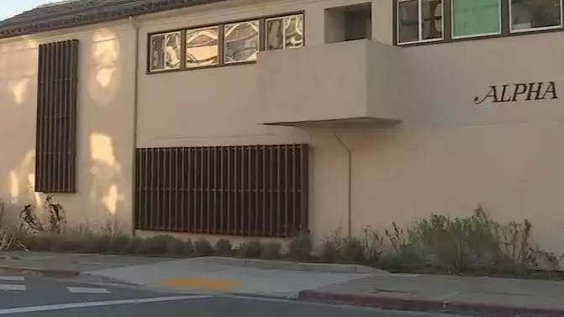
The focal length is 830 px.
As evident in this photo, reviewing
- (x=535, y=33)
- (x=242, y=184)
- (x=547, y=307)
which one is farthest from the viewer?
(x=242, y=184)

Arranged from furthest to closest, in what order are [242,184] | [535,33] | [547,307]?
[242,184], [535,33], [547,307]

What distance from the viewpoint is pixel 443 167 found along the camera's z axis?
16.4 m

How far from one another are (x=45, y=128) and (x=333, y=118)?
10.8 meters

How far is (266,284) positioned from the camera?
15.2 m

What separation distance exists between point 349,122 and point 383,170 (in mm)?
1332

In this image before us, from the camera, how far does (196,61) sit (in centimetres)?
2074

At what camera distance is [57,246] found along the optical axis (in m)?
22.2

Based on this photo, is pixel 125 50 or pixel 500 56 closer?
pixel 500 56

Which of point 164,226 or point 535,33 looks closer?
point 535,33

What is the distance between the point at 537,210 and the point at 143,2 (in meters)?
12.0

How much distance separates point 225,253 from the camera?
19.4 m

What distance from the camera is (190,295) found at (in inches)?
568

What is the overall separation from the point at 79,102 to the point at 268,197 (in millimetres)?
7267

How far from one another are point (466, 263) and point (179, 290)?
5.33 metres

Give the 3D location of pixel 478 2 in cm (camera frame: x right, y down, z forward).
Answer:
(390, -310, 1602)

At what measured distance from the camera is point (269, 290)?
1445cm

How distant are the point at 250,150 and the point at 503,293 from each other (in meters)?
8.05

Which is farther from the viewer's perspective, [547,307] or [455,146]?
[455,146]

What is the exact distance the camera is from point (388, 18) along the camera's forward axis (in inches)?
679

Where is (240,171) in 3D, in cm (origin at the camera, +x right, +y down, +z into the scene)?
(-95, 29, 1956)

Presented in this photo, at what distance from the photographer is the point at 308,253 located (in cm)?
1803

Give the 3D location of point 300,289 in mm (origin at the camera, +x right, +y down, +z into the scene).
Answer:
(324, 2225, 14199)
